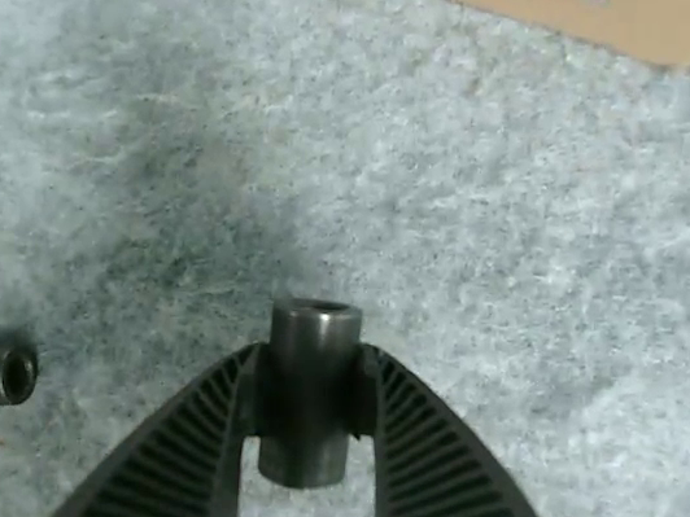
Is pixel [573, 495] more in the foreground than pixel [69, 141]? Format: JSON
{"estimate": true}

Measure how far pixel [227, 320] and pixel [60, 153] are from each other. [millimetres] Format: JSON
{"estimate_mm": 82}

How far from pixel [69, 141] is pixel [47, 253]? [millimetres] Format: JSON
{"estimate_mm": 38}

